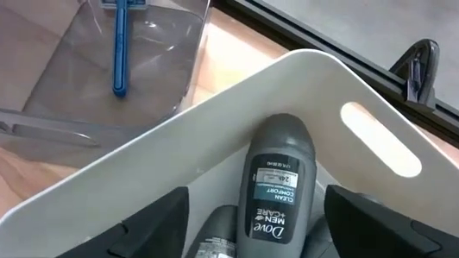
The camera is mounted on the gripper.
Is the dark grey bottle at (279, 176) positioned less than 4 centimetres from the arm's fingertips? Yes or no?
No.
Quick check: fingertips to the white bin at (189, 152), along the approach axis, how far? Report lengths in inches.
2.4
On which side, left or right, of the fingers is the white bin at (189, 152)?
left
